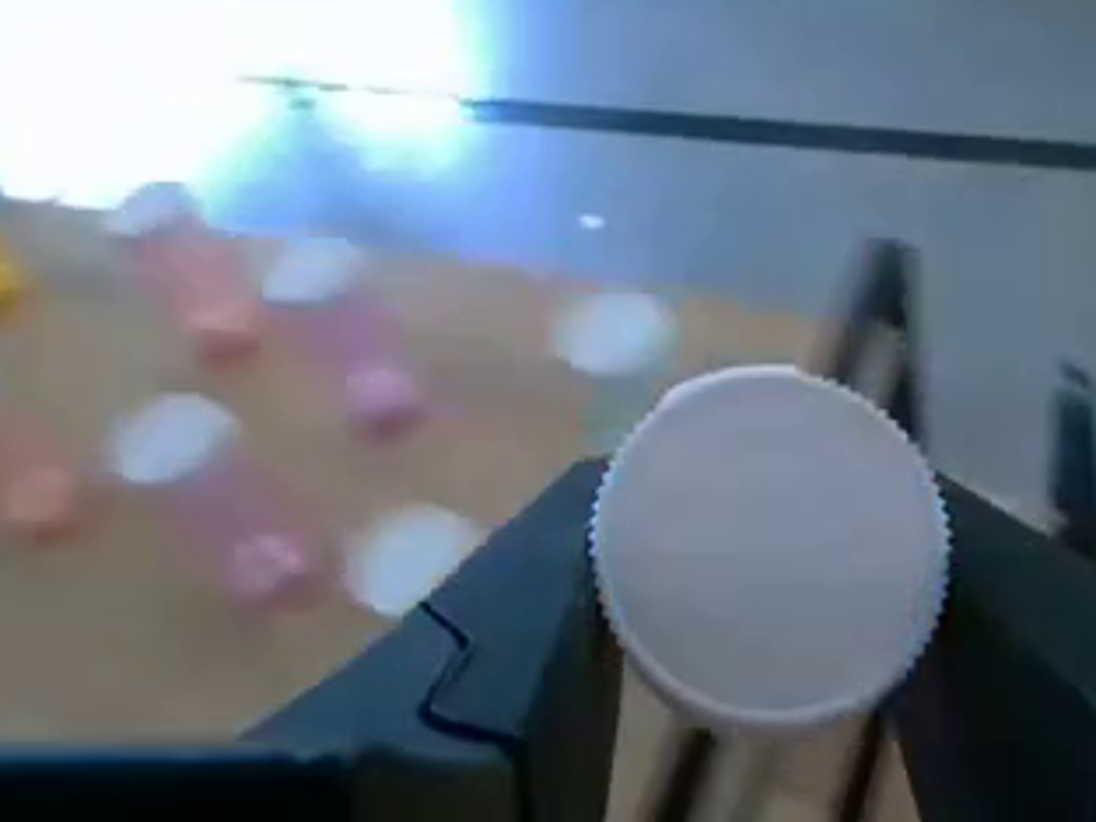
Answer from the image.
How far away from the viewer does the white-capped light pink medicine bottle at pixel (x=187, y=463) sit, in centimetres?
Roughly 26.7 centimetres from the viewpoint.

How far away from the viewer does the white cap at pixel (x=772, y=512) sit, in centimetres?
Roughly 8.3 centimetres from the viewpoint.

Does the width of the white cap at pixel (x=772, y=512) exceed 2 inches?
no

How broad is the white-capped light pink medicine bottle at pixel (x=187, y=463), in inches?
Close to 0.9 inches.

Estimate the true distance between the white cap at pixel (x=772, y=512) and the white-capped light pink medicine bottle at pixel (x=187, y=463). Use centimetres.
Roughly 22.0 centimetres.

